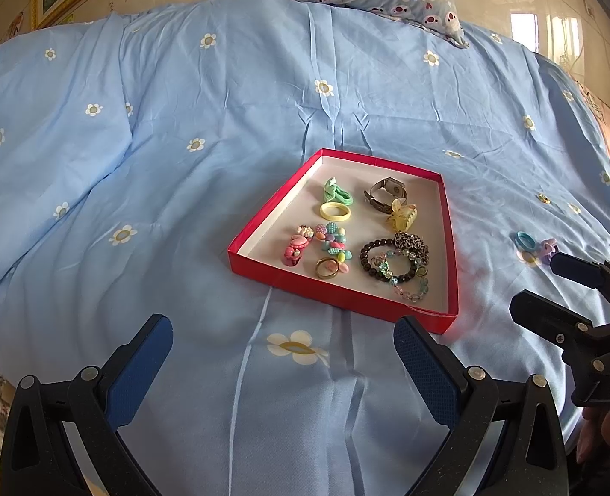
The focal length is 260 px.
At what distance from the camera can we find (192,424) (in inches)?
4.68

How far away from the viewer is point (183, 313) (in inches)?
8.23

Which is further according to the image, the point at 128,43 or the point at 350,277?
the point at 128,43

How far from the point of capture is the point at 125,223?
0.349m

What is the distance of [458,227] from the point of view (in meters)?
0.309

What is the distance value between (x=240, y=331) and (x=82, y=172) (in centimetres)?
56.0

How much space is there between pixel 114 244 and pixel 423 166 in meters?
0.522

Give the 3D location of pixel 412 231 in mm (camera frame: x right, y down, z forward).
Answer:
(132, -20, 303)

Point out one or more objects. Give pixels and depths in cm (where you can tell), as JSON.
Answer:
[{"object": "red tray", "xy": [338, 294], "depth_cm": 21.1}, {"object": "watch", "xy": [386, 191], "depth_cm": 37.5}, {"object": "blue flowered bedsheet", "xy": [210, 102], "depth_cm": 54.5}, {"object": "metal chain", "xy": [411, 245]}]

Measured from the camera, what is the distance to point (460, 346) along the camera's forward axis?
0.588ft

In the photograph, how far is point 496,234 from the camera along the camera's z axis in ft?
0.966

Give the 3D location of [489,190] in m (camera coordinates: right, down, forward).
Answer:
(0.314, -0.094, 0.359)

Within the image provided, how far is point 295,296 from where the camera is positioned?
0.230 m

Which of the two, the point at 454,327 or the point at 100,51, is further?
the point at 100,51

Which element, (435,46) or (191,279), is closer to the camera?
(191,279)

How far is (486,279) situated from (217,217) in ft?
1.070

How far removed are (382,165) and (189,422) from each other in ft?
1.389

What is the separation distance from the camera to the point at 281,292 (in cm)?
23.3
